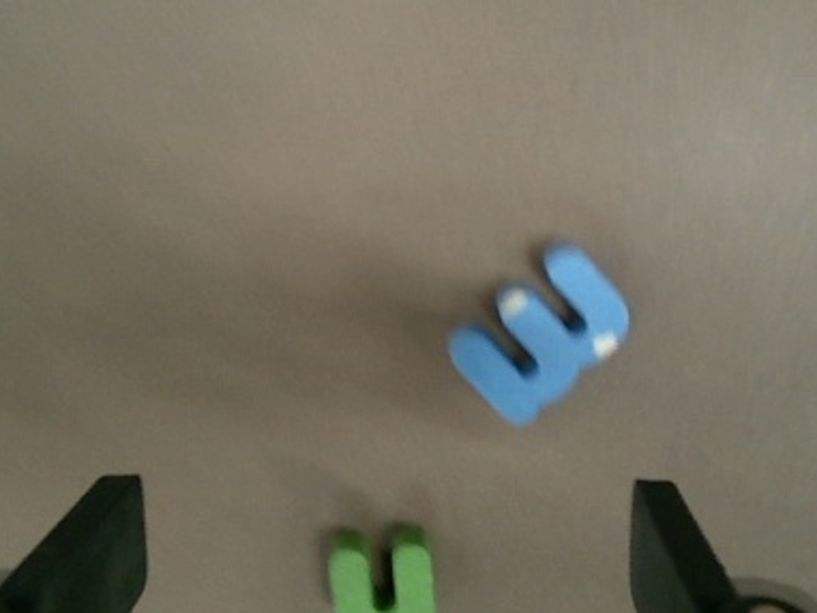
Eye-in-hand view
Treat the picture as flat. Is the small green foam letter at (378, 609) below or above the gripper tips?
below
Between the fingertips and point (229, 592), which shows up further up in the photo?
the fingertips
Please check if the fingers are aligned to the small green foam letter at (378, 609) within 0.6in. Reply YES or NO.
NO
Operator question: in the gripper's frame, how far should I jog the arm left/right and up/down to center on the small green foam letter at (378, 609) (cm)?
left: 0.4cm, down: 3.2cm
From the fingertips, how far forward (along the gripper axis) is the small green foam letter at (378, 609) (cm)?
2.5cm
